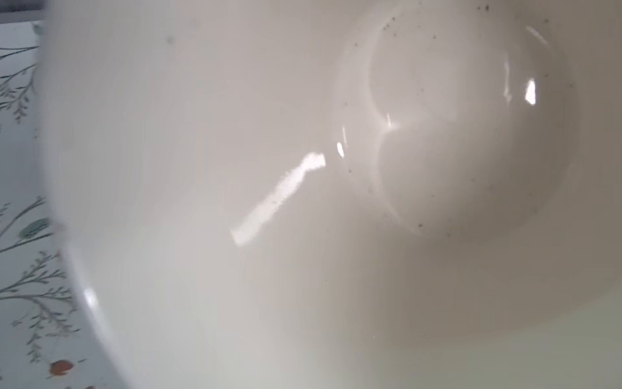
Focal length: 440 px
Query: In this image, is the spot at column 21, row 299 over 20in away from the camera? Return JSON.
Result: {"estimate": false}
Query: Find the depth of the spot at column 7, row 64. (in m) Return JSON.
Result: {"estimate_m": 0.433}
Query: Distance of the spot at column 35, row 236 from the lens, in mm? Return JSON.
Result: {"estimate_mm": 358}
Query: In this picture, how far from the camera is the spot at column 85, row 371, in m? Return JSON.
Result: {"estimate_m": 0.314}
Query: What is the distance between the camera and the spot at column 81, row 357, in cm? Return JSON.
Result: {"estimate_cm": 31.9}
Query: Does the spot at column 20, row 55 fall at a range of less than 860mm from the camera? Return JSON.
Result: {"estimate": true}
